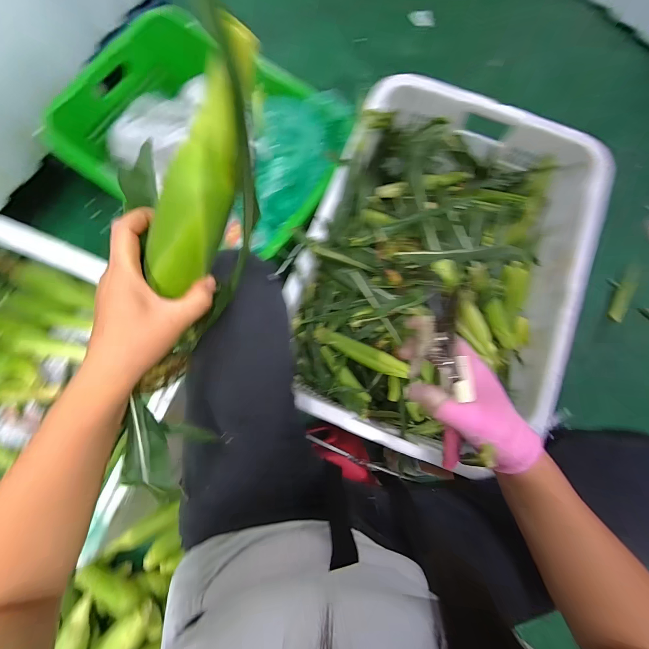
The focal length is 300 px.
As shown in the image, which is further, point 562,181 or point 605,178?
point 562,181

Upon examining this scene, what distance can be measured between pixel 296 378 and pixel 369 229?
0.327 m

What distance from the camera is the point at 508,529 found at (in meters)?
0.383

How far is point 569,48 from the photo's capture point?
1.230 metres

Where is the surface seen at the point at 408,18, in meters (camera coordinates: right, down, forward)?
(0.308, -1.127, 1.101)

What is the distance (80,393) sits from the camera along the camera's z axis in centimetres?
25.0

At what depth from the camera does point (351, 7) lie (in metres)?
1.128

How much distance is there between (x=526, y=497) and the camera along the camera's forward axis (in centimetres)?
29.6

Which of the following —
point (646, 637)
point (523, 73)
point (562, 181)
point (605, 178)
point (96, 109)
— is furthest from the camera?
point (523, 73)

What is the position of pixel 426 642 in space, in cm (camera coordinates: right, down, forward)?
(6.0, 18.8, 17.7)

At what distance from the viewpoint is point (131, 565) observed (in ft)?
2.417

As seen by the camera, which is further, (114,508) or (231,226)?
(231,226)

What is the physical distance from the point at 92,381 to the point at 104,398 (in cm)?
1.7

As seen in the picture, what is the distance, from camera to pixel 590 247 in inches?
20.92

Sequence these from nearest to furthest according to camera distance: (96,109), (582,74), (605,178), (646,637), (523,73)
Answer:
(646,637) < (605,178) < (96,109) < (582,74) < (523,73)

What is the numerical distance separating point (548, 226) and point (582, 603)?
641 mm

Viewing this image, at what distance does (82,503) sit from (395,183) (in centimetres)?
75.7

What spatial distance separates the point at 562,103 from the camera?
1.309 metres

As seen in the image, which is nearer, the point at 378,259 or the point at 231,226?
the point at 378,259

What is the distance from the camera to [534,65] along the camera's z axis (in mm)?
1337

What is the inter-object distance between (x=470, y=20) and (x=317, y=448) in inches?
62.74

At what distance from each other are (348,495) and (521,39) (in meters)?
1.977

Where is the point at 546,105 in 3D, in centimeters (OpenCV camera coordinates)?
(100.0, -98.8, 134.8)
